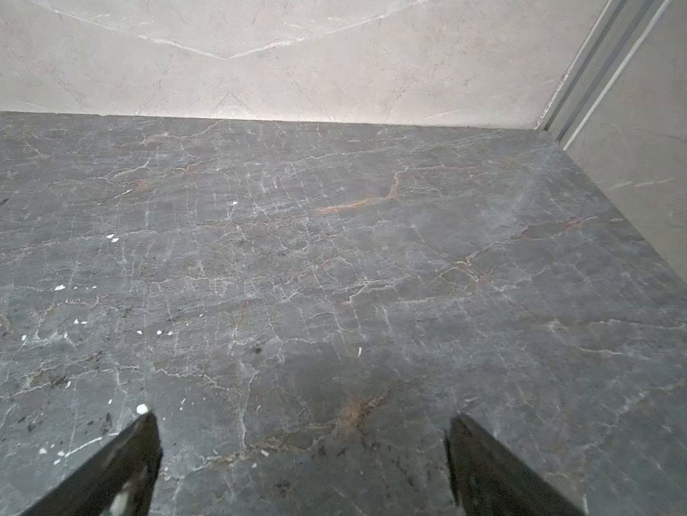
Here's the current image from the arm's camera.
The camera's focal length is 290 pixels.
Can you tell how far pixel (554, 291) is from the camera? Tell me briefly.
Looks like 25.0 centimeters.

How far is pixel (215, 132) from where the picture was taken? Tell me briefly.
Looks like 35.1 centimeters.

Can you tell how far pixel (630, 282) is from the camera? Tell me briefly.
Depth: 26.3 centimeters.

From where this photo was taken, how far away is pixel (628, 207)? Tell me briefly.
About 36.2 centimeters from the camera.

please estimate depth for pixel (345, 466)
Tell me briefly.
It's about 15.6 centimeters away.

